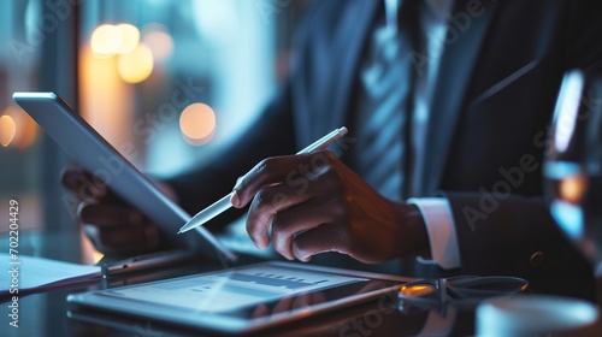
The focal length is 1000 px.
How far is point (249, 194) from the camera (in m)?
0.724
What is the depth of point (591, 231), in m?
0.549
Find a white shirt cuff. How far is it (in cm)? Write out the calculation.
Location: (440, 230)
Endpoints: (428, 197), (453, 267)
Size in the image = √((453 − 428)² + (267 − 197)²) = 74 px
Physical size ≈ 6.3 cm
Distance from the camera = focal length × physical size ÷ size in the image = 1000 × 6.3 ÷ 74 = 85.1 cm
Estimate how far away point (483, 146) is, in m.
1.092
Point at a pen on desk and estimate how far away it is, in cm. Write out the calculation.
Location: (226, 199)
Endpoints: (178, 232), (346, 128)
Size in the image = √((346 − 178)² + (232 − 128)²) = 198 px
Physical size ≈ 14.3 cm
Distance from the camera = focal length × physical size ÷ size in the image = 1000 × 14.3 ÷ 198 = 72.2 cm
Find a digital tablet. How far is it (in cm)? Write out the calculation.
Location: (114, 170)
Endpoints: (16, 93), (232, 259)
Size in the image = √((232 − 16)² + (259 − 93)²) = 272 px
Physical size ≈ 22.2 cm
Distance from the camera = focal length × physical size ÷ size in the image = 1000 × 22.2 ÷ 272 = 81.6 cm
